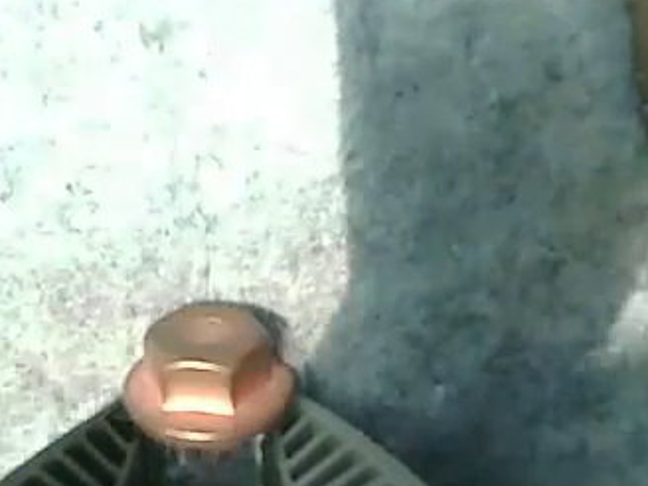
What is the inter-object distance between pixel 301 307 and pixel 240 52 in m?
0.030

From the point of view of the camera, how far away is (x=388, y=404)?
4.38 inches

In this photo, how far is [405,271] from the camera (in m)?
0.105

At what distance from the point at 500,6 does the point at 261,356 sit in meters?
0.046

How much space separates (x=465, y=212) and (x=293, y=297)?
2.2cm

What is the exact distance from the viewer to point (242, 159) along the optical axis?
9.8cm

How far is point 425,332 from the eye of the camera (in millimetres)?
108

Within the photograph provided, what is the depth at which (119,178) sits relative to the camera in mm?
98

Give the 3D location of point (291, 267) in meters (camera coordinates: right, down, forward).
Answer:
(-0.004, 0.003, 0.103)

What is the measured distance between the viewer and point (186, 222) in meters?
0.100

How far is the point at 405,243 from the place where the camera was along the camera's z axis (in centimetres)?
10.3

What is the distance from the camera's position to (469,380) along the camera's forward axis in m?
0.111

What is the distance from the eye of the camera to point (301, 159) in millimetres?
98

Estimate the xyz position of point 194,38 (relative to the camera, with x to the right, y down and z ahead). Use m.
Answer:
(-0.013, -0.021, 0.093)

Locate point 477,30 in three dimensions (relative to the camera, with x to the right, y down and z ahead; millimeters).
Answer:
(15, -22, 95)

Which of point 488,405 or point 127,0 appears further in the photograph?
point 488,405

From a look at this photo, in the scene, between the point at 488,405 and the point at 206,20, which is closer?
the point at 206,20

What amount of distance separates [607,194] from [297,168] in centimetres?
3.4
